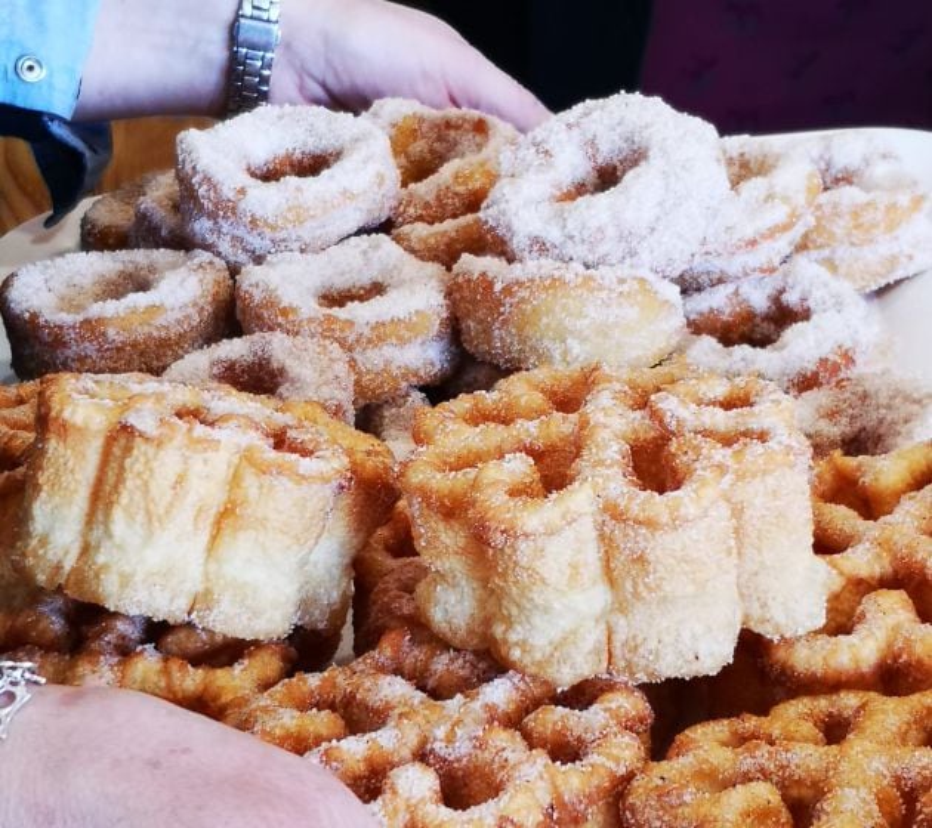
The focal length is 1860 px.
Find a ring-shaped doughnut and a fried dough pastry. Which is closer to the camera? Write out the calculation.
Ring-shaped doughnut: pixel (613, 185), depth ≈ 49.0 cm
Fried dough pastry: pixel (611, 522), depth ≈ 35.5 cm
Comparison: 35.5 < 49.0
Closer: fried dough pastry
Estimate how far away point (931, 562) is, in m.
0.38
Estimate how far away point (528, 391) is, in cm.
40.0
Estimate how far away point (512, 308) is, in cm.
44.6
